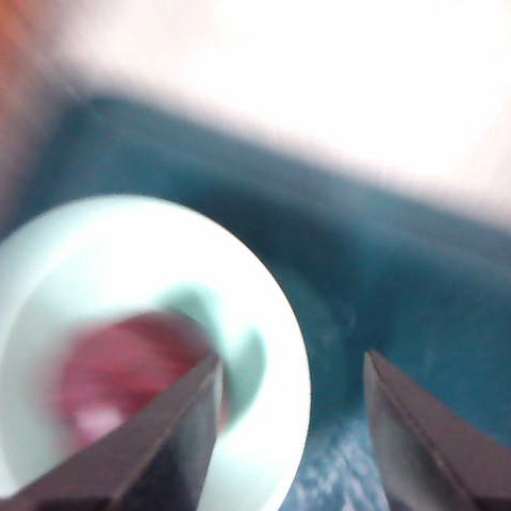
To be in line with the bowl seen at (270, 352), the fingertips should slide 0.8 centimetres to the left.
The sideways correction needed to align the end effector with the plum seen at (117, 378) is 6.4 centimetres to the left.
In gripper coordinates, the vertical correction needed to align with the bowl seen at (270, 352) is 3.0 centimetres down.
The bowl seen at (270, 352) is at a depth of 18.4 centimetres.
